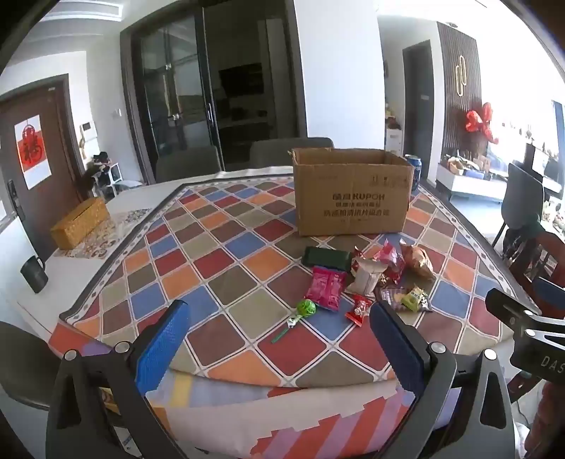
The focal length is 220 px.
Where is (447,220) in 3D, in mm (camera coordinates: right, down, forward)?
(440, -51, 444)

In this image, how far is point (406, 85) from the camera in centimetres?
237.3

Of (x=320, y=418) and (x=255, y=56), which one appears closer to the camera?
(x=320, y=418)

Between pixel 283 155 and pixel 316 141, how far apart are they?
157mm

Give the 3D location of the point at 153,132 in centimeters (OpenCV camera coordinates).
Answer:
(-118.1, -100.3, 160.0)

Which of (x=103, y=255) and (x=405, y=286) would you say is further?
(x=103, y=255)

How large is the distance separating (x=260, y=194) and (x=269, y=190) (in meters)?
0.037

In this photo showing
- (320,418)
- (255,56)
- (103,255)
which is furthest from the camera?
(255,56)

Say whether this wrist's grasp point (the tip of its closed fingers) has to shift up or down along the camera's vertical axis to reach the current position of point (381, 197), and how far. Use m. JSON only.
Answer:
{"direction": "up", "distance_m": 0.115}

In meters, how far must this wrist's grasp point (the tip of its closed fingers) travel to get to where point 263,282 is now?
0.227

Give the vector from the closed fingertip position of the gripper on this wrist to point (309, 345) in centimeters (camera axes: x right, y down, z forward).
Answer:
(3.8, 10.0, 12.2)

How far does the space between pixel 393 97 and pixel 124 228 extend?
14.067ft

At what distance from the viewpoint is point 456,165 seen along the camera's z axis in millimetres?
1715

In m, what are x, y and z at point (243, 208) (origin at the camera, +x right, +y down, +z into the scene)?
(-0.100, -0.088, 0.585)

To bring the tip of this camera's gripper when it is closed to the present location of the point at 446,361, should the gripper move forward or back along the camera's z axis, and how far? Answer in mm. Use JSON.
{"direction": "back", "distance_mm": 79}

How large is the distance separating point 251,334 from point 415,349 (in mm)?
245

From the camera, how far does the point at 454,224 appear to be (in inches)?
16.87

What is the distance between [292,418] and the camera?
175mm

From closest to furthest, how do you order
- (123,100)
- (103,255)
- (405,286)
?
(405,286) < (103,255) < (123,100)

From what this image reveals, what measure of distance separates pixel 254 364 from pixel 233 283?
154mm

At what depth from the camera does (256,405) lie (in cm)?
19.0

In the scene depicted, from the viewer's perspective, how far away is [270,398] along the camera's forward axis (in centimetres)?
19.7

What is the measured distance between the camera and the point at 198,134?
162.5 cm

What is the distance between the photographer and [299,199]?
0.390m

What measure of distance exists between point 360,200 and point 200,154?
2.910 feet

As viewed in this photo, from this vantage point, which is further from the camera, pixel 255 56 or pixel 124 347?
pixel 255 56

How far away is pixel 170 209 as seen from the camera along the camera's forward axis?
0.642m
